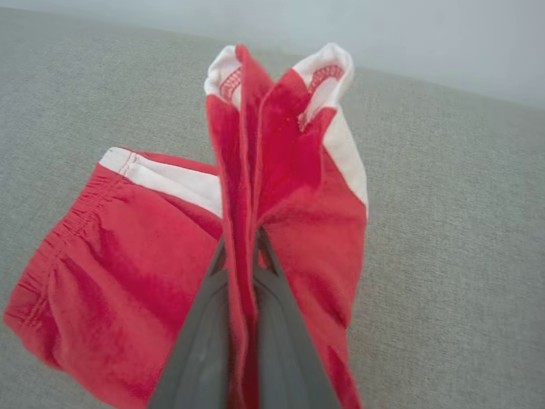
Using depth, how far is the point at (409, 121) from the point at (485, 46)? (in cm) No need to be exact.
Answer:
That's roughly 25 cm.
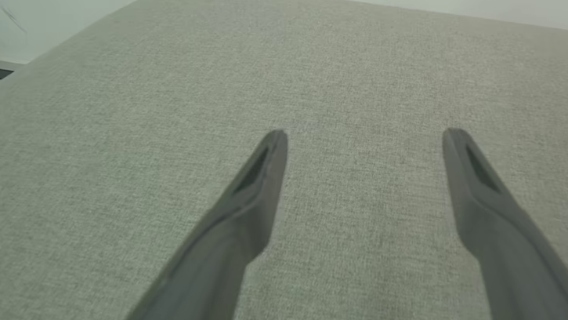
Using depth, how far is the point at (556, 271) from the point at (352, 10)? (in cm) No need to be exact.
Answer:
That's roughly 39 cm.
